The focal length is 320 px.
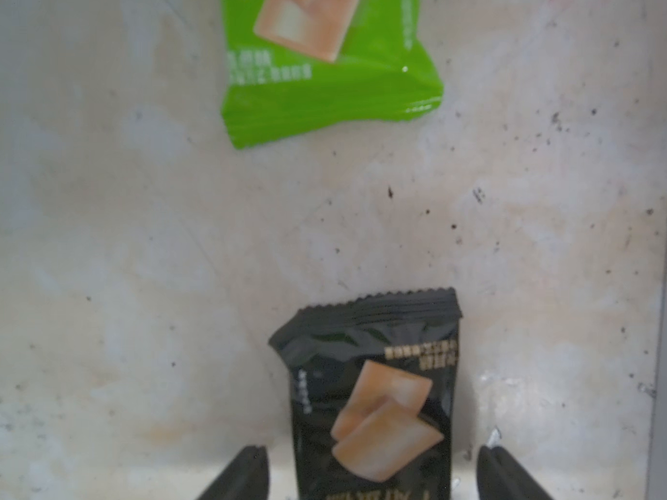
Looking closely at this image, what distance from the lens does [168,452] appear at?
0.104m

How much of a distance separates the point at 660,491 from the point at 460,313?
0.279 feet

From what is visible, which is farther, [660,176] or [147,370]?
[147,370]

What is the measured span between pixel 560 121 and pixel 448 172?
0.097ft

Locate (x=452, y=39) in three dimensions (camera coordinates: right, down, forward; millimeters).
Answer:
(29, -47, 78)

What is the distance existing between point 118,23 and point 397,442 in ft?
0.394

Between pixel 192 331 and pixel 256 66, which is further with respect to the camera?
pixel 192 331

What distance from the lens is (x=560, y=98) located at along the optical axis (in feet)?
0.255

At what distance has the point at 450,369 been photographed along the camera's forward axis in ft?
0.267

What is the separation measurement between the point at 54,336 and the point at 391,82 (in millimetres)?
114

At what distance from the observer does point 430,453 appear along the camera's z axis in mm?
82

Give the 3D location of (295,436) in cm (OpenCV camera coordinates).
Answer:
(-1.0, 4.7, 8.6)

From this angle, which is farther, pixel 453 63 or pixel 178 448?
pixel 178 448

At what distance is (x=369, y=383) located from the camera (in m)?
0.081

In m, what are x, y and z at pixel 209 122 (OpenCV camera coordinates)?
(-0.031, -0.030, 0.087)

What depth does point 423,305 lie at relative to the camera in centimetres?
8.5

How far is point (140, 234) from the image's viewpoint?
9.3 cm

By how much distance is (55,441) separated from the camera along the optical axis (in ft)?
0.349

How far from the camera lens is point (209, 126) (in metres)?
0.087

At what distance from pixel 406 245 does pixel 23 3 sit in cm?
10.9

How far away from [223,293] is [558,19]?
0.107 meters
